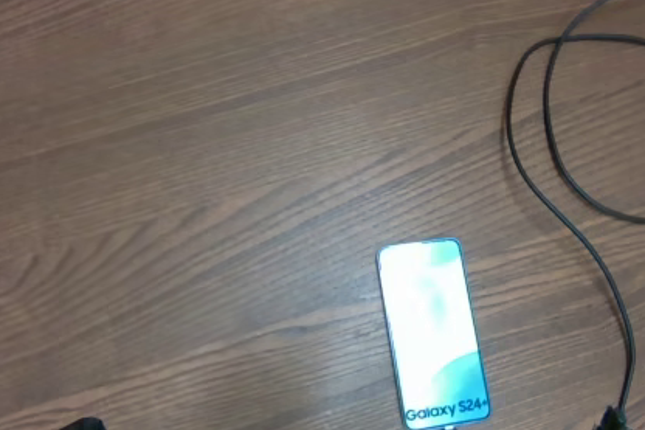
### Is the phone near x=441, y=379 closer to the image's right edge than to its left edge?
a) no
b) yes
b

### Of the two upright gridlines in a rule-of-thirds overlay, which one, right or left, is closer to the phone near x=441, y=379?
a) left
b) right
b

